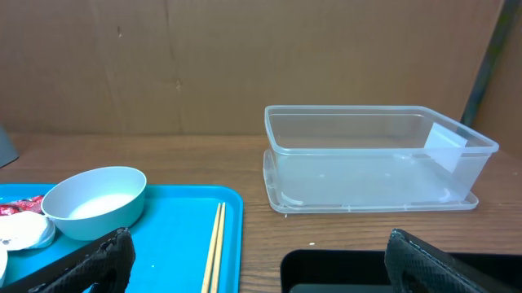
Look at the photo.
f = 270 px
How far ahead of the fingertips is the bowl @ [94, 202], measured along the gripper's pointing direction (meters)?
about 0.24 meters
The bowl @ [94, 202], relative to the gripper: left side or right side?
left
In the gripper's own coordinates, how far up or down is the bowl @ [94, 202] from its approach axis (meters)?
0.17 meters down
